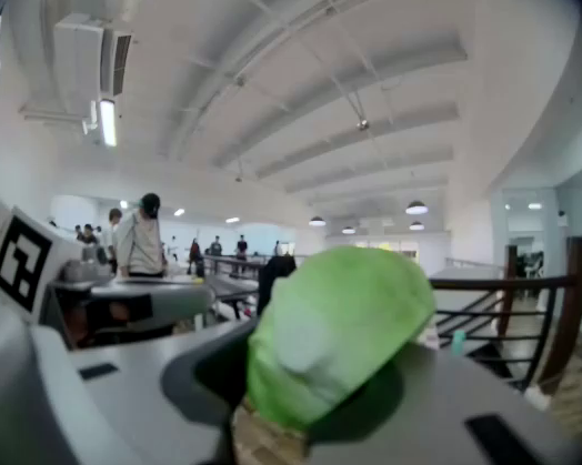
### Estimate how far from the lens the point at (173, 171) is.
about 12.2 feet

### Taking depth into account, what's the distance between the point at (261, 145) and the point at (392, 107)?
about 9.8 feet

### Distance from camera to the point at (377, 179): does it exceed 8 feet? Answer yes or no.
yes

